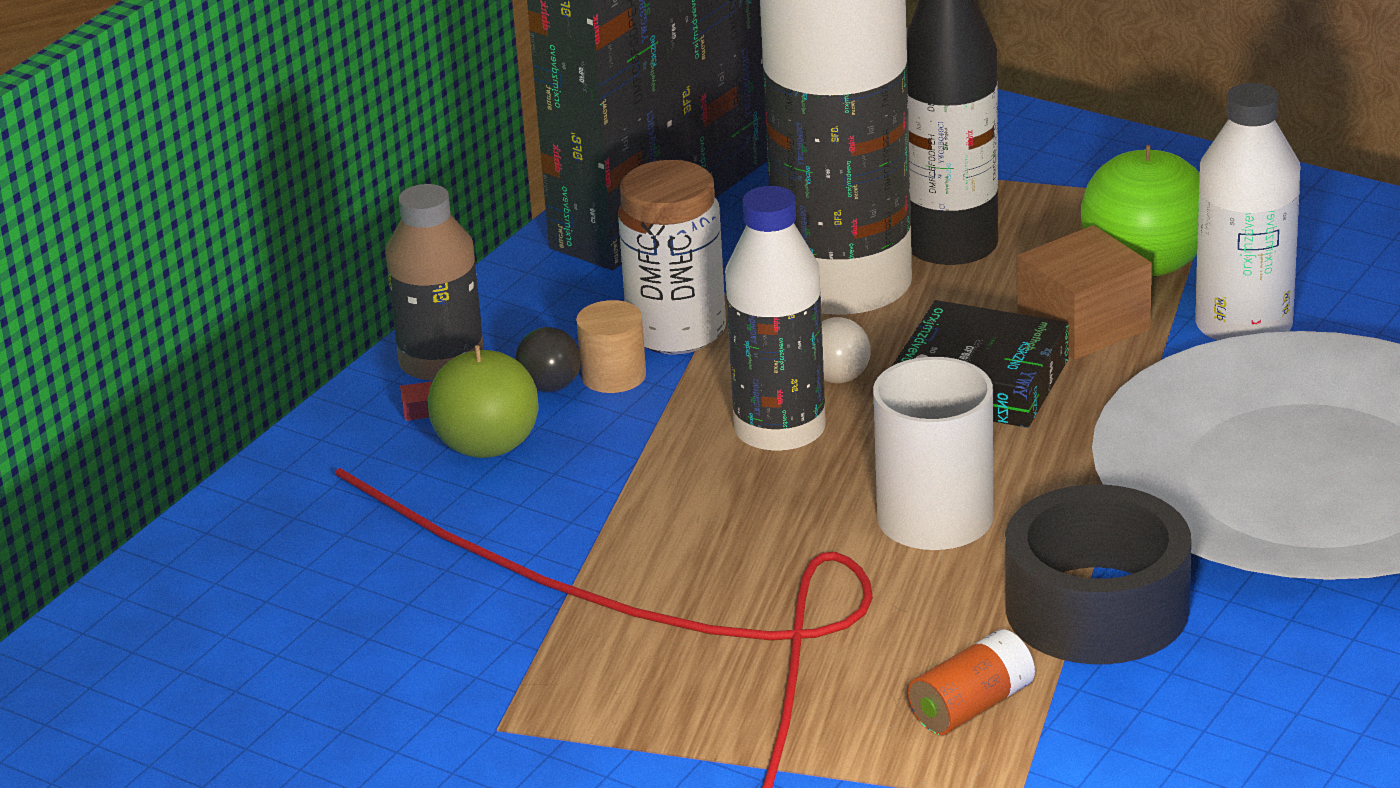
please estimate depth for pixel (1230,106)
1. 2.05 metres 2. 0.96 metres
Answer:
1
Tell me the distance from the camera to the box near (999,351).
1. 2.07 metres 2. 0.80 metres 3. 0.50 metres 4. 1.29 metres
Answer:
1
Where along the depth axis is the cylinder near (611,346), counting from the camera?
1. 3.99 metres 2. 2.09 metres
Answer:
2
